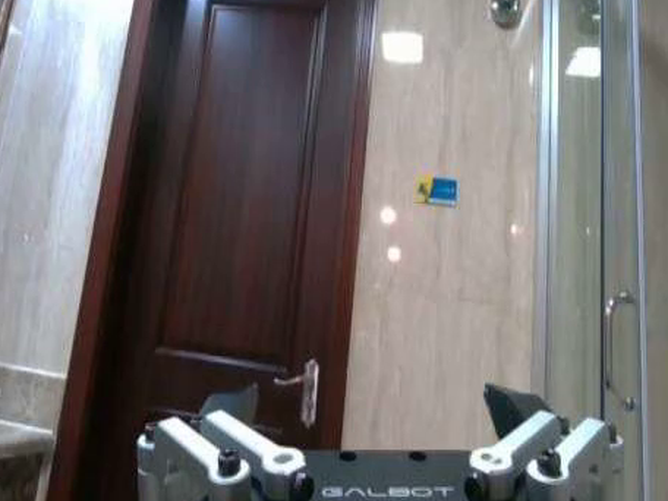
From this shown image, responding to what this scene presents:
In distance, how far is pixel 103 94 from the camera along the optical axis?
1598 mm

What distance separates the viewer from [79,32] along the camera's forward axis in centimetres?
164.8

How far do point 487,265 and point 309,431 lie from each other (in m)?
0.636

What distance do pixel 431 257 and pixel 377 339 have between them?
0.785ft

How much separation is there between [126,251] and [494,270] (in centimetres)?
115.3

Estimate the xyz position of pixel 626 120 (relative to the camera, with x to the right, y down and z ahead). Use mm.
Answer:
(576, -192, 915)

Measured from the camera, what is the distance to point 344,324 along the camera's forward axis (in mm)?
1357

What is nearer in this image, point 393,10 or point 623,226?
point 623,226

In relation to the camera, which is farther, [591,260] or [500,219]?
[500,219]

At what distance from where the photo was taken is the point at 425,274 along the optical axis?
54.20 inches

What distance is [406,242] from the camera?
4.590 ft

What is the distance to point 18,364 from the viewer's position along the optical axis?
1.472 metres

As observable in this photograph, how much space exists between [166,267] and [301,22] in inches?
30.98

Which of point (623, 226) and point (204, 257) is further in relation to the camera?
point (204, 257)

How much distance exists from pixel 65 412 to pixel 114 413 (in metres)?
0.143

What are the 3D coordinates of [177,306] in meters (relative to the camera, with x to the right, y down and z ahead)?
(-0.503, 0.135, 1.549)

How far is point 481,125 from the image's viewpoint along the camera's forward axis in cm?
143.9

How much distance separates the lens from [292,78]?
5.394ft

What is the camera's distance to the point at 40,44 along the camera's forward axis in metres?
1.656

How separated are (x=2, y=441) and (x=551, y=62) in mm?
1707

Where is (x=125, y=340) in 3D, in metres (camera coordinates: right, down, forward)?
(-0.671, 0.216, 1.548)
